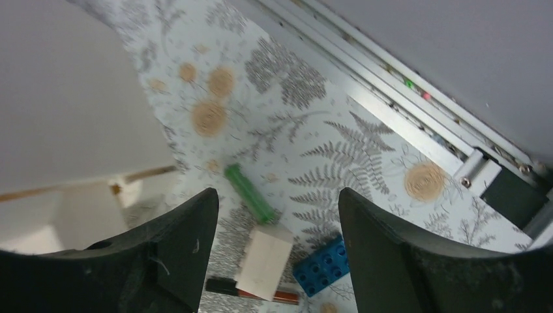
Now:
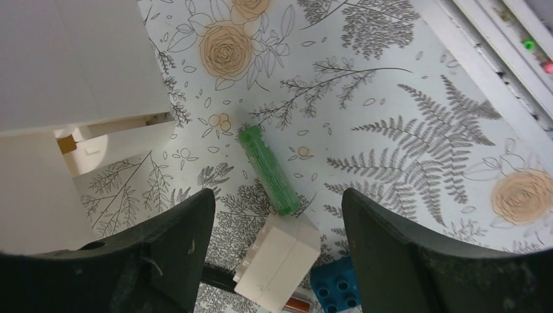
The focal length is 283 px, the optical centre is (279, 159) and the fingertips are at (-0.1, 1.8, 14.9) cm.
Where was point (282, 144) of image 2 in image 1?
[256, 174]
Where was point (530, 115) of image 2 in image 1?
[418, 128]
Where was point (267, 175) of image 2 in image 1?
[248, 196]
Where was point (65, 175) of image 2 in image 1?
[115, 208]
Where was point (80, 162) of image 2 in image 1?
[124, 199]
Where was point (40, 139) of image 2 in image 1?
[100, 186]
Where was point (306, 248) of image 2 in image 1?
[282, 243]
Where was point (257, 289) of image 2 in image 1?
[253, 282]
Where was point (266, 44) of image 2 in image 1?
[234, 110]
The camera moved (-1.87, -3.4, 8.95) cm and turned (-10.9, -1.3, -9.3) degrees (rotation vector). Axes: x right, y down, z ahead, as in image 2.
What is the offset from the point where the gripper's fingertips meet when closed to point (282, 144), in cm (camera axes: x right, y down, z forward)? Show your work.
Same point in image 1: (256, 174)
Lens distortion: small
With the camera's turn undone = (256, 174) rotated by (10.9, 1.3, 9.3) degrees = (265, 117)
Shift in y = 117 - 144 = -27 px
Pixels from centre = 117 - 159 = -42 px
Depth = (focal length × move down - pixels from centre × move ahead) / shift = (283 × (-3.4) - (-42) × 8.95) / (-27) = (-962.2 - (-375.9)) / (-27) = -586.3 / (-27) = 21.7 cm
Right of the camera = (x - centre x) × depth / focal length = (282 - 279) × 21.7 / 283 = 0.2 cm
Down from the camera = (y - centre y) × depth / focal length = (144 - 159) × 21.7 / 283 = -1.2 cm
Offset = (right, down, depth) - fingertips = (0.2, -1.2, 21.7) - (-0.1, 1.8, 14.9) = (0.3, -3.0, 6.8) cm
If I closed now, would that point be between the fingertips? no
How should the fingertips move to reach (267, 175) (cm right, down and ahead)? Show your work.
Same point in image 1: (248, 196)
Lens distortion: small
With the camera's turn undone = (248, 196) rotated by (10.9, 1.3, 9.3) degrees = (253, 137)
Shift in y = 137 - 175 = -38 px
Pixels from centre = 137 - 159 = -22 px
Depth = (focal length × move down - pixels from centre × move ahead) / shift = (283 × (-3.4) - (-22) × 8.95) / (-38) = (-962.2 - (-196.9)) / (-38) = -765.3 / (-38) = 20.1 cm
Right of the camera = (x - centre x) × depth / focal length = (267 - 279) × 20.1 / 283 = -0.9 cm
Down from the camera = (y - centre y) × depth / focal length = (175 - 159) × 20.1 / 283 = 1.1 cm
Offset = (right, down, depth) - fingertips = (-0.9, 1.1, 20.1) - (-0.1, 1.8, 14.9) = (-0.8, -0.7, 5.2) cm
If I closed now, would that point be between the fingertips? no
